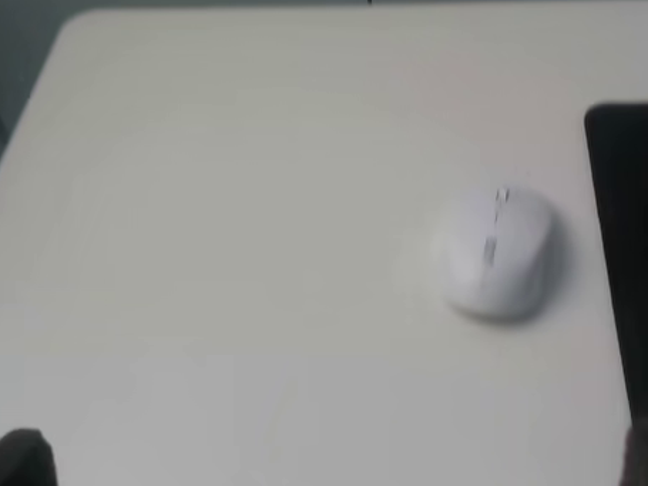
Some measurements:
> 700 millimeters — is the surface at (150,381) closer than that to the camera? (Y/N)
Y.
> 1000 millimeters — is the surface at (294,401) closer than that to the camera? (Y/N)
Y.
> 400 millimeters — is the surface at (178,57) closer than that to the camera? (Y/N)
N.
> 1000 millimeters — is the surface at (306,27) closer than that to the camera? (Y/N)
Y.
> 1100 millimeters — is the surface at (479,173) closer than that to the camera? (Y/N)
Y.
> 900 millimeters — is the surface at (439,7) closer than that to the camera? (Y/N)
Y.
